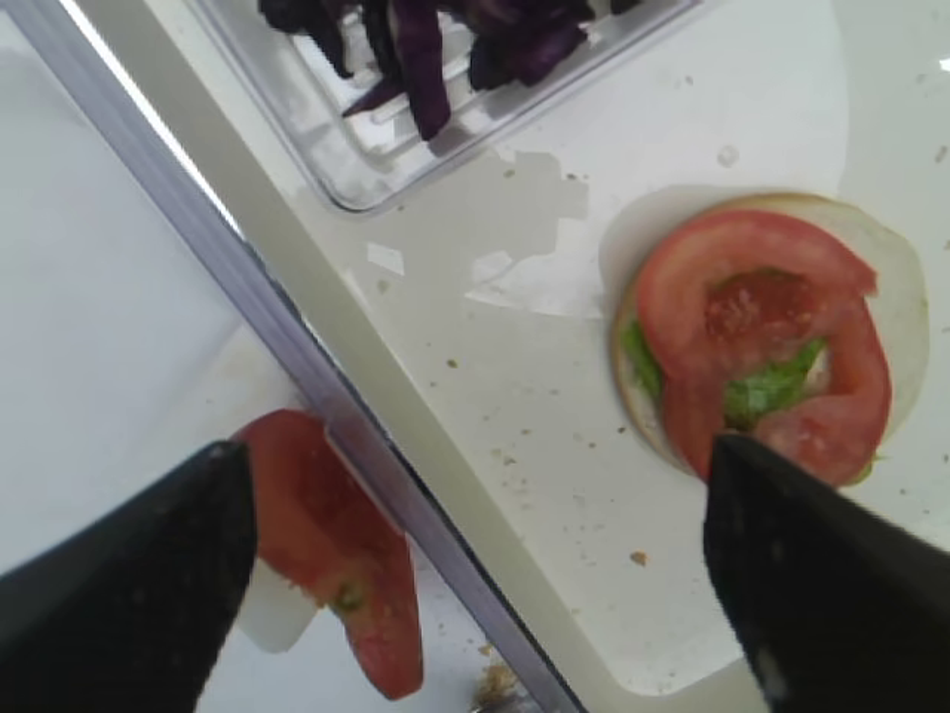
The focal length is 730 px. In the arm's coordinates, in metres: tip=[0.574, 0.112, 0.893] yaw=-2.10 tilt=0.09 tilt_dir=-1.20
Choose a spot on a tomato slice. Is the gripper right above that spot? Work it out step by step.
Tomato slice: at (324, 535)
Where the gripper would land: (457, 309)
Gap right in the picture ≈ -0.037 m
Gap up in the picture ≈ -0.047 m
Picture right, in the arm's axes = (cos(yaw), sin(yaw)) = (cos(-2.10), sin(-2.10)) = (-0.505, -0.863)
Picture up, in the arm's axes = (-sin(yaw), cos(yaw)) = (0.863, -0.505)
Move = gap right × picture right + gap up × picture up = -0.037 × (-0.505, -0.863) + (-0.047) × (0.863, -0.505) = (-0.022, 0.056) m
Target = tip + move = (0.574, 0.112) + (-0.022, 0.056) = (0.552, 0.168) m
Distance to move = √((-0.022)² + 0.056²) = 0.060 m
Lined up (within 0.02 m)? 0.060 ≥ 0.02, so no
